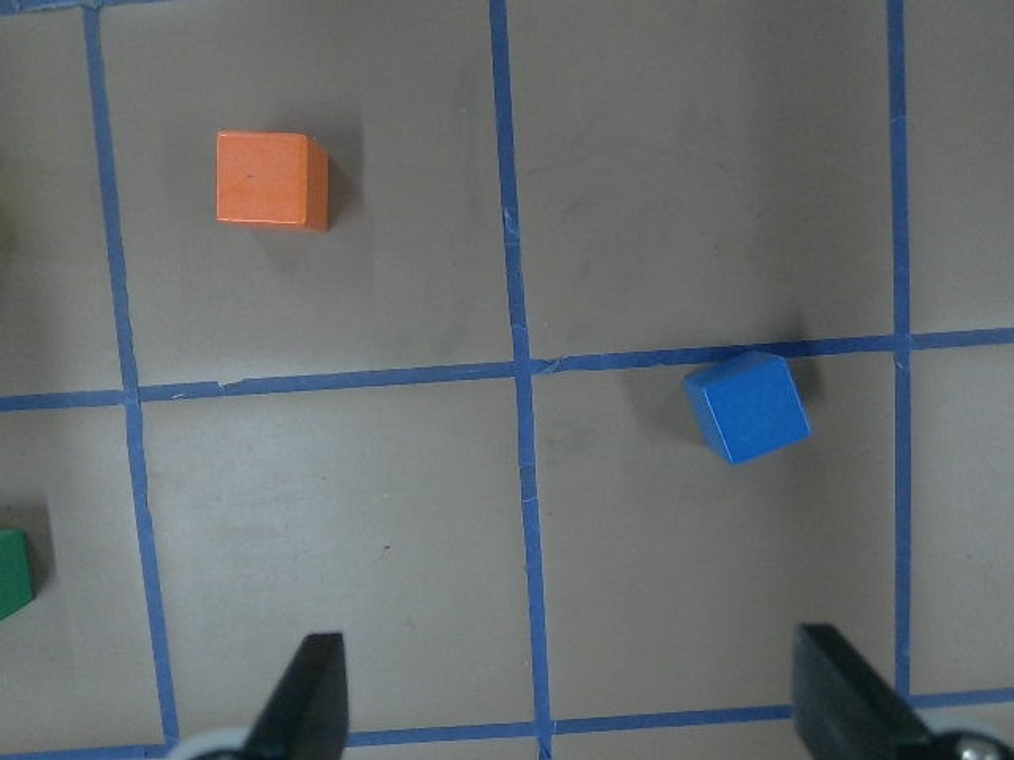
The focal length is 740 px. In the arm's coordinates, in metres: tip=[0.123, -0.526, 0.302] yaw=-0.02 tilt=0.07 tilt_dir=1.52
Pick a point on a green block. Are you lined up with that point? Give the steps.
Green block: pixel (16, 578)
Spot straight below the gripper: (530, 451)
Error right in the picture ≈ -0.324 m
Error up in the picture ≈ -0.071 m
Picture right, in the arm's axes = (cos(yaw), sin(yaw)) = (cos(-0.02), sin(-0.02)) = (1.000, -0.020)
Picture up, in the arm's axes = (-sin(yaw), cos(yaw)) = (0.020, 1.000)
Move = error right × picture right + error up × picture up = -0.324 × (1.000, -0.020) + (-0.071) × (0.020, 1.000) = (-0.325, -0.065) m
Goal = tip + move = (0.123, -0.526) + (-0.325, -0.065) = (-0.202, -0.591) m
Distance to move = √((-0.325)² + (-0.065)²) = 0.331 m
Lined up (within 0.02 m)? 0.331 ≥ 0.02, so no
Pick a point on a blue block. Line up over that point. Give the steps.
Blue block: pixel (745, 399)
Spot straight below the gripper: (530, 451)
Error right in the picture ≈ 0.118 m
Error up in the picture ≈ 0.033 m
Picture right, in the arm's axes = (cos(yaw), sin(yaw)) = (cos(-0.02), sin(-0.02)) = (1.000, -0.020)
Picture up, in the arm's axes = (-sin(yaw), cos(yaw)) = (0.020, 1.000)
Move = error right × picture right + error up × picture up = 0.118 × (1.000, -0.020) + 0.033 × (0.020, 1.000) = (0.119, 0.031) m
Goal = tip + move = (0.123, -0.526) + (0.119, 0.031) = (0.242, -0.495) m
Distance to move = √(0.119² + 0.031²) = 0.123 m
Lined up to begin with (within 0.02 m)? 0.123 ≥ 0.02, so no
